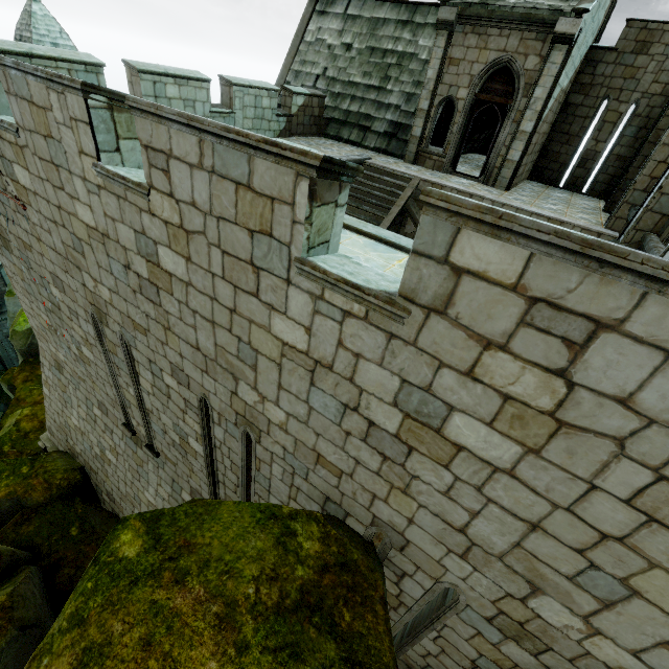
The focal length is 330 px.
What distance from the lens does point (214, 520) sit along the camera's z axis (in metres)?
3.48

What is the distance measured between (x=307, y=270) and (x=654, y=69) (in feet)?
58.9

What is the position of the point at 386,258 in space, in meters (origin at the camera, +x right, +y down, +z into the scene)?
(0.87, -1.28, 5.63)

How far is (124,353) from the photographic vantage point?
651 cm

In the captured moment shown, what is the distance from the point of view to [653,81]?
12523 millimetres

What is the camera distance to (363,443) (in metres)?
3.59

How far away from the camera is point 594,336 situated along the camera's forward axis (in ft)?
6.40

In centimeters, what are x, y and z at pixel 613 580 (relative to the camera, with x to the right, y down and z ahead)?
(215, 190, 258)

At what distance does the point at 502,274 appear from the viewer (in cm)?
208

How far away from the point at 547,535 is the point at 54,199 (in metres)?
7.64

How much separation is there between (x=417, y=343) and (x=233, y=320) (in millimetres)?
2260

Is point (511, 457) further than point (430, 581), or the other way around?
point (430, 581)

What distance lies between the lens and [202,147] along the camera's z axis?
3.04 m

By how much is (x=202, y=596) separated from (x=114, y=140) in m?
5.03

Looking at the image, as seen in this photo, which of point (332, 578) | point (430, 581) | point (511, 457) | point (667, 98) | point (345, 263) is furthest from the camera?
point (667, 98)

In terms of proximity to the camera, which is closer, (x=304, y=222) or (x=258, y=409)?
(x=304, y=222)

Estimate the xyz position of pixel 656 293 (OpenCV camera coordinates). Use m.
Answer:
(1.63, -0.21, 1.69)

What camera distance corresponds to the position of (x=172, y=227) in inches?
150

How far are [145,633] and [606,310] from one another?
3920 mm

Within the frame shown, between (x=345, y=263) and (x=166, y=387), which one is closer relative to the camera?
(x=345, y=263)

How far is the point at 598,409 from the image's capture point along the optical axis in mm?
2102

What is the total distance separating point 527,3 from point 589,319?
13.6 metres

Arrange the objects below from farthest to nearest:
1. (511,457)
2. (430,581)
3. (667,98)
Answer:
1. (667,98)
2. (430,581)
3. (511,457)
